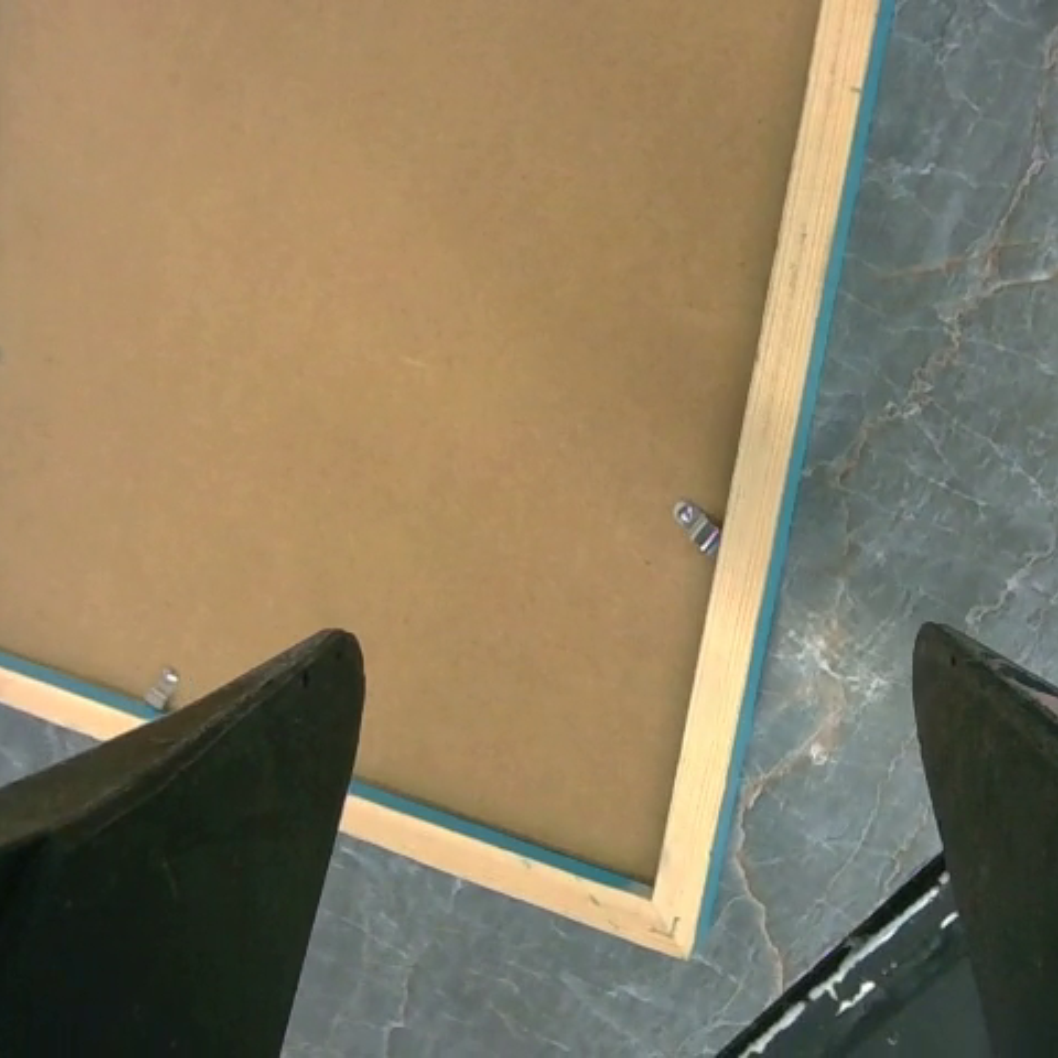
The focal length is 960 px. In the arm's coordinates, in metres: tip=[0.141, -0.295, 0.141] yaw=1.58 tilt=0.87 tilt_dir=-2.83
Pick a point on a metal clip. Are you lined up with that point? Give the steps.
Metal clip: at (704, 534)
Going straight down, the gripper lands at: (789, 568)
Gap right in the picture ≈ -0.024 m
Gap up in the picture ≈ 0.009 m
Picture right, in the arm's axes = (cos(yaw), sin(yaw)) = (cos(1.58), sin(1.58)) = (-0.009, 1.000)
Picture up, in the arm's axes = (-sin(yaw), cos(yaw)) = (-1.000, -0.009)
Move = gap right × picture right + gap up × picture up = -0.024 × (-0.009, 1.000) + 0.009 × (-1.000, -0.009) = (-0.009, -0.024) m
New position = tip + move = (0.141, -0.295) + (-0.009, -0.024) = (0.132, -0.319) m
Distance to move = √((-0.009)² + (-0.024)²) = 0.026 m
Lined up (within 0.02 m)? 0.026 ≥ 0.02, so no
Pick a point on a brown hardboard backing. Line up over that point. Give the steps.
Brown hardboard backing: at (373, 232)
Going straight down, the gripper lands at: (789, 568)
Gap right in the picture ≈ -0.134 m
Gap up in the picture ≈ 0.105 m
Picture right, in the arm's axes = (cos(yaw), sin(yaw)) = (cos(1.58), sin(1.58)) = (-0.009, 1.000)
Picture up, in the arm's axes = (-sin(yaw), cos(yaw)) = (-1.000, -0.009)
Move = gap right × picture right + gap up × picture up = -0.134 × (-0.009, 1.000) + 0.105 × (-1.000, -0.009) = (-0.104, -0.135) m
New position = tip + move = (0.141, -0.295) + (-0.104, -0.135) = (0.037, -0.430) m
Distance to move = √((-0.104)² + (-0.135)²) = 0.170 m
Lined up before moving (within 0.02 m)? 0.170 ≥ 0.02, so no
